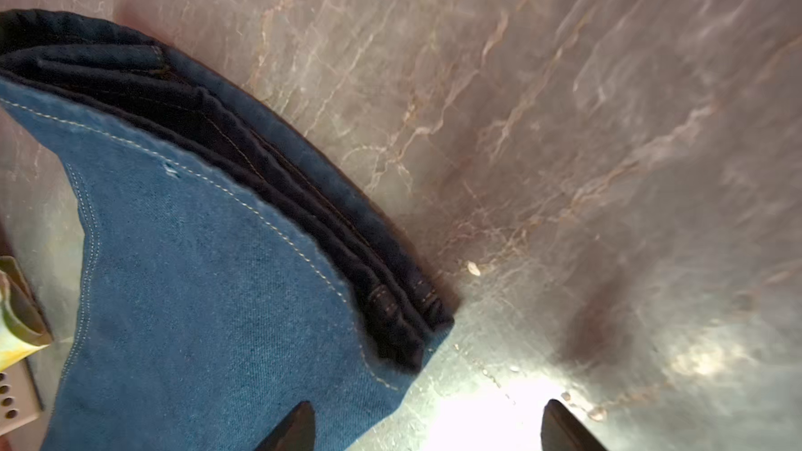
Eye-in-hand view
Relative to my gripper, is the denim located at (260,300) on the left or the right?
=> left
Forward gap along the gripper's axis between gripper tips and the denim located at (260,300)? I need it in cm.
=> approximately 6 cm
